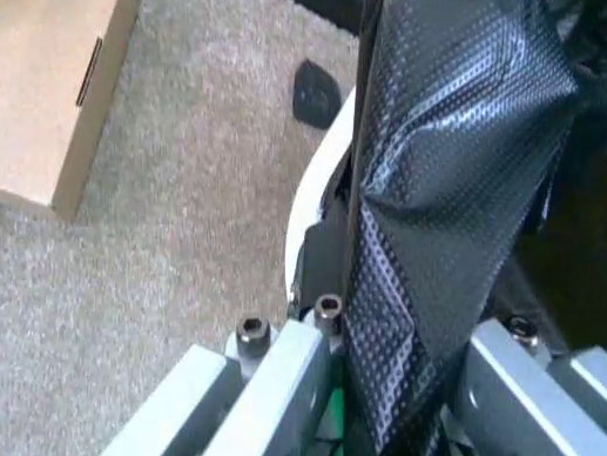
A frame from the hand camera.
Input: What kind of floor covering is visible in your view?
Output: The floor is covered with a greyish-beige carpet.
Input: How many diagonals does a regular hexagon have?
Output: A regular hexagon has nine diagonals.
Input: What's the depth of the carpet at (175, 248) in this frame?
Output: ~37.8 centimeters
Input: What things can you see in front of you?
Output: I can see a textured black plastic bag, a cardboard box, a curved white edge, a small dark object, and gripper parts with bolts.
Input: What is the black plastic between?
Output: The black plastic is between the jaws of my gripper.
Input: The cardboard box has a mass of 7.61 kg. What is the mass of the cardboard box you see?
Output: The cardboard box has a mass of 7.61 kg.
